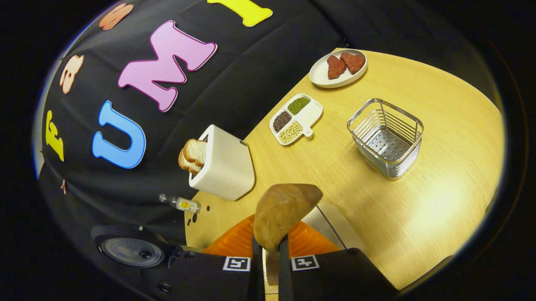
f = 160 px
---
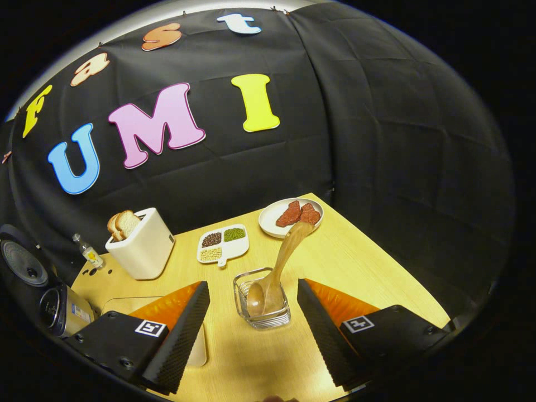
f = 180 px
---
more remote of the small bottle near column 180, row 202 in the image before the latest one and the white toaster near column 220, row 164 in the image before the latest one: the small bottle
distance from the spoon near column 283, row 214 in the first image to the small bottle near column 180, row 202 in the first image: 66.0 cm
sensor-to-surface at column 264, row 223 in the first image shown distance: 9.3 cm
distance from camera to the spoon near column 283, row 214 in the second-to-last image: 9.4 cm
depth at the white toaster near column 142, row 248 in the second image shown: 38.7 cm
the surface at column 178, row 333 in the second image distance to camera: 5.9 cm
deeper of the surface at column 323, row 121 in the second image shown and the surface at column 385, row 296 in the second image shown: the surface at column 323, row 121 in the second image shown
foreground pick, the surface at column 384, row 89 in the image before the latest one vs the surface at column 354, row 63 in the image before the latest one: the surface at column 384, row 89 in the image before the latest one
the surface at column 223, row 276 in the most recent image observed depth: 39.3 cm
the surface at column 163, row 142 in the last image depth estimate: 58.7 cm
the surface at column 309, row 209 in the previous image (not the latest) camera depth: 10.0 cm
